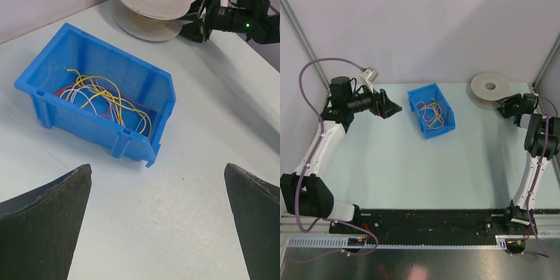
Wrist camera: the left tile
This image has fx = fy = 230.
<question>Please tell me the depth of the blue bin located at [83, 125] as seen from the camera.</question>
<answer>roughly 37.7 centimetres</answer>
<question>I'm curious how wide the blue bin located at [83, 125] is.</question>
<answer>roughly 24.2 centimetres</answer>
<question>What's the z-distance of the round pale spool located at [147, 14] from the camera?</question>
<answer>roughly 52.6 centimetres</answer>
